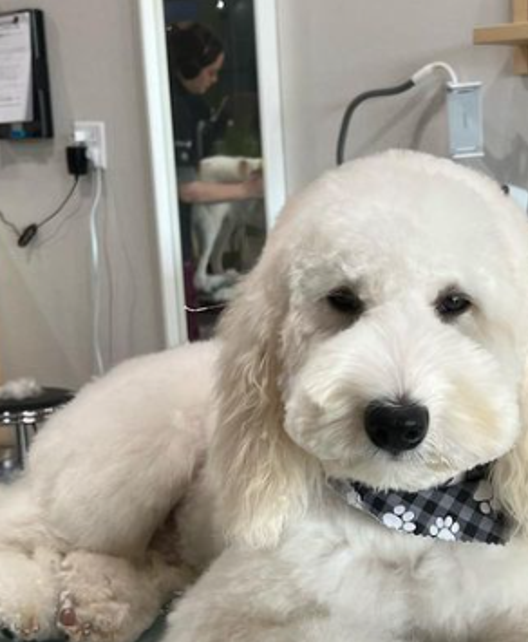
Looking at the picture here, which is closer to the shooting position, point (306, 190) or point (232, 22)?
point (306, 190)

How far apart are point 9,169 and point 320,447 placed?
3021mm

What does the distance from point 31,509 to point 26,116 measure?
2.44 metres

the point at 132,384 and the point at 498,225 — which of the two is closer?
the point at 498,225

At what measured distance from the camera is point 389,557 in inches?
33.9

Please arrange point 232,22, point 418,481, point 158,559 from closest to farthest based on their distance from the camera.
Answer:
point 418,481 → point 158,559 → point 232,22

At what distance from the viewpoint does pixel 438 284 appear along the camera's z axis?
0.81 metres

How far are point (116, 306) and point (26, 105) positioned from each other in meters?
0.66

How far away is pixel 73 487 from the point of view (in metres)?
1.14

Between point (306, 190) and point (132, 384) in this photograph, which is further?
point (132, 384)

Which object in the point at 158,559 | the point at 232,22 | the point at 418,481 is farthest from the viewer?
the point at 232,22

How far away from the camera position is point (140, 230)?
322cm

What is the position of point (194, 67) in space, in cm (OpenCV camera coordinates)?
(-17, -64, 295)

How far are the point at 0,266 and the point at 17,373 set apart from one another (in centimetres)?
35

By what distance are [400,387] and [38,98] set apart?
9.47 ft

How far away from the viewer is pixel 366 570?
0.86m

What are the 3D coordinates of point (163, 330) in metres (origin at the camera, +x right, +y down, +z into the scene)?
(-0.28, 0.03, 3.18)

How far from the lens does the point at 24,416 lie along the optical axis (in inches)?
116

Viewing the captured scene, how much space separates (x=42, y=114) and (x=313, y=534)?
2780 millimetres

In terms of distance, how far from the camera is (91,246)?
338 centimetres

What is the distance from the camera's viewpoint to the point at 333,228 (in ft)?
2.67

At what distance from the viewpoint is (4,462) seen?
3437 mm

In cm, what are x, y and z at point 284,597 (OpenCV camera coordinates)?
(2, 21, 86)
